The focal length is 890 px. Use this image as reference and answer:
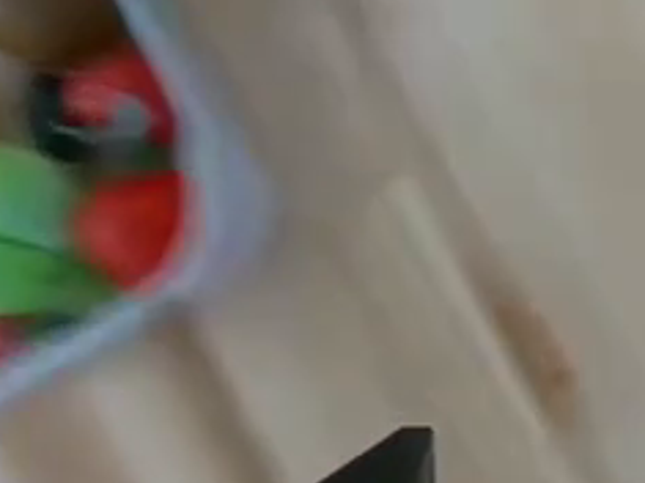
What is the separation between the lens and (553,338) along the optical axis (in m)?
0.278

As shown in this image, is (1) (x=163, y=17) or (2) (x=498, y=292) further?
(1) (x=163, y=17)

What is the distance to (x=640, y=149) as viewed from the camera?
27.1 cm

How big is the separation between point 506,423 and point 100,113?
0.153 m

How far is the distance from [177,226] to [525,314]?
10.9cm

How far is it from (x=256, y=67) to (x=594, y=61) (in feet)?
0.356

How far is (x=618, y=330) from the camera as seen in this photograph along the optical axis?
27.2 cm

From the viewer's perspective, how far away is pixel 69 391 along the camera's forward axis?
323mm

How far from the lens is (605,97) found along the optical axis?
27.5 cm

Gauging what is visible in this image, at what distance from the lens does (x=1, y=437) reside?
12.97 inches

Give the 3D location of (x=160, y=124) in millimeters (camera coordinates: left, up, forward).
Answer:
(44, 33, 280)

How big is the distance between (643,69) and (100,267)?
6.97 inches

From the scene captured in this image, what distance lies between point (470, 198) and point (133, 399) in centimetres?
13.1

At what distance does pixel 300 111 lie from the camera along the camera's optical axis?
301mm

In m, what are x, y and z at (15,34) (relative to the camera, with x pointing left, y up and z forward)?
(0.083, 0.057, 0.284)

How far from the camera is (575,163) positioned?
0.277 meters

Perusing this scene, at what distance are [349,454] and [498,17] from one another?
0.150m

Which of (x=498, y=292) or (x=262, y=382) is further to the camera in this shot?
(x=262, y=382)

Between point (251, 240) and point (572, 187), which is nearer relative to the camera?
point (572, 187)

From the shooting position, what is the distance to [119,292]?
29.6 cm

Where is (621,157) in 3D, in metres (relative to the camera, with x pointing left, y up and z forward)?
(-0.094, 0.027, 0.273)
